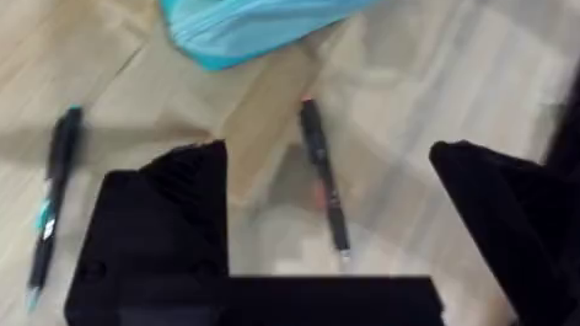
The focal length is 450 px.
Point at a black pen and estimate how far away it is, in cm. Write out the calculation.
Pixel: (66, 133)
Endpoints: (32, 308), (72, 107)
Span in the image = √((72 − 32)² + (308 − 107)²) = 205 px
Physical span ≈ 14.1 cm
Depth = focal length × physical span / span in the image = 450 × 14.1 / 205 = 31.0 cm
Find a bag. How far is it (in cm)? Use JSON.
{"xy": [234, 16], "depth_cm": 29.4}
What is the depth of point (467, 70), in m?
0.446
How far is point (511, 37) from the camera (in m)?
0.471
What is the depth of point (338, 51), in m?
0.408
